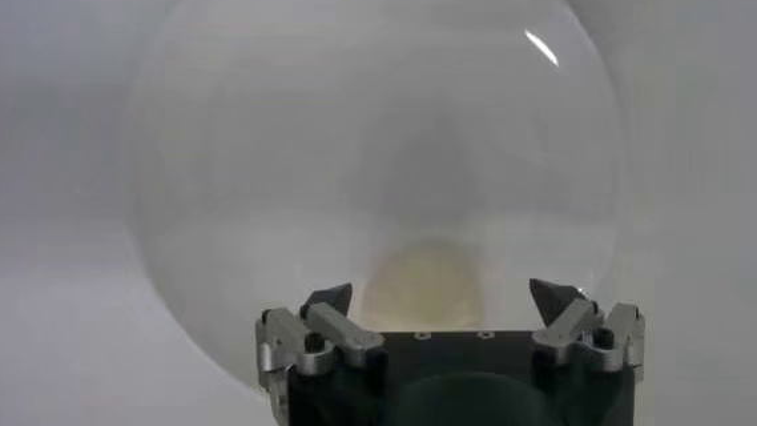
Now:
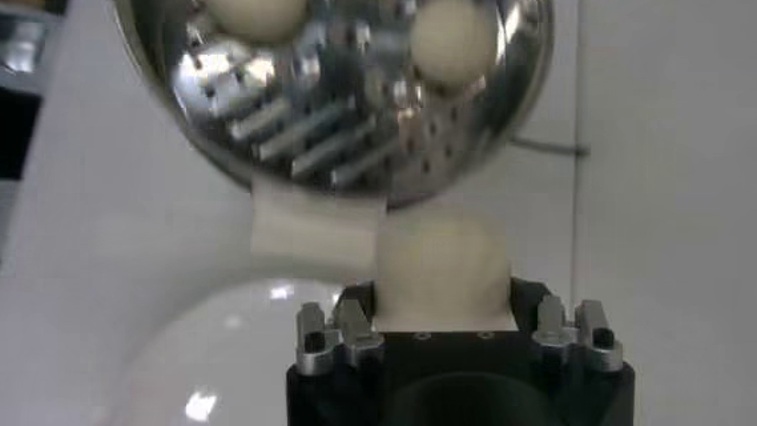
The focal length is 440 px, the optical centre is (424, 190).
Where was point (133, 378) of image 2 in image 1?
[159, 87]
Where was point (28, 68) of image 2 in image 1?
out of view
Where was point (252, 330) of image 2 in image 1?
[326, 15]
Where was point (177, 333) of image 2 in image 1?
[211, 15]
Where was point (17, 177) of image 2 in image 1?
out of view
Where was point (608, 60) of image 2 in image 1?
out of view
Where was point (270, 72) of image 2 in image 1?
out of view
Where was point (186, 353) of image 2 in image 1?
[232, 50]
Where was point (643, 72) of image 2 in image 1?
out of view
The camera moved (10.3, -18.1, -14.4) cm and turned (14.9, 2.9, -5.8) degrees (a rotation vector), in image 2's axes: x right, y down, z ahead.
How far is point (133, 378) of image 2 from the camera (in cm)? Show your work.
In image 1: (159, 87)
Lens distortion: small
Without the rotation = (159, 87) rotated by (-14.9, -2.9, 5.8) degrees = (144, 175)
Disparity in y = 175 - 378 = -203 px
Pixels from centre = 175 - 190 = -15 px
Depth = (focal length · move down - pixels from centre · move ahead) / disparity = (440 · (-18.1) - (-15) · (-14.4)) / (-203) = (-7964 - 216) / (-203) = -8180 / (-203) = 40.3 cm
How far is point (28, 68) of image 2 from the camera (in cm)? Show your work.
In image 1: out of view, so can't triangulate
Depth by eye ≈ 87.2 cm
